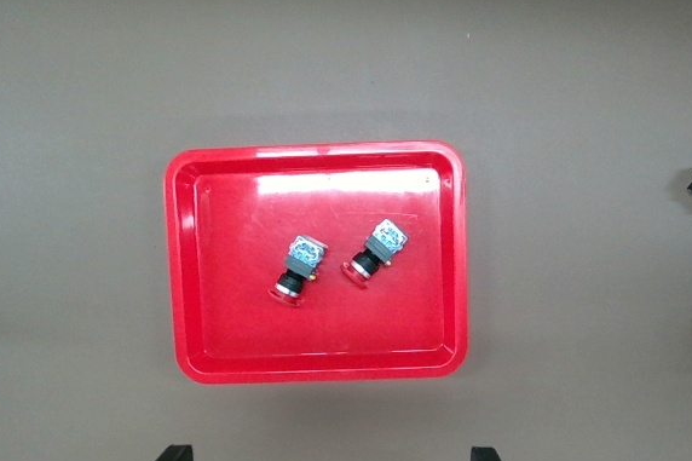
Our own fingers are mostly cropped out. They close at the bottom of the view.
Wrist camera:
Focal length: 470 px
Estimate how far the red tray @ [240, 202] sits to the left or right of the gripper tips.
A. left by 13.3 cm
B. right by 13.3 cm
A.
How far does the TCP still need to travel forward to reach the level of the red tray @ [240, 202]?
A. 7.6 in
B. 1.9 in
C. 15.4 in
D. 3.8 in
C.
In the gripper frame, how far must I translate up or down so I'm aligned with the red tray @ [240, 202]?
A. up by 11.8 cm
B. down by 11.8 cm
A.
